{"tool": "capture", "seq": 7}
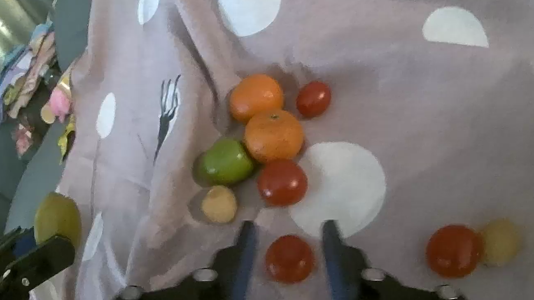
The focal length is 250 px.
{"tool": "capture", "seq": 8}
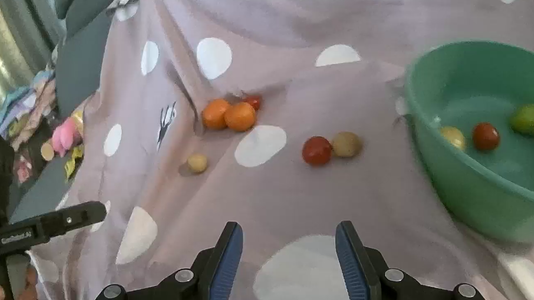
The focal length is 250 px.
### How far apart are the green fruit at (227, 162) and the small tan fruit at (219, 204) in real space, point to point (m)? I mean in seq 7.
0.030 m

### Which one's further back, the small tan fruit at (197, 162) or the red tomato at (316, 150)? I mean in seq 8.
The small tan fruit

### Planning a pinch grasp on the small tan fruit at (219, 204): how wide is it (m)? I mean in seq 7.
0.025 m

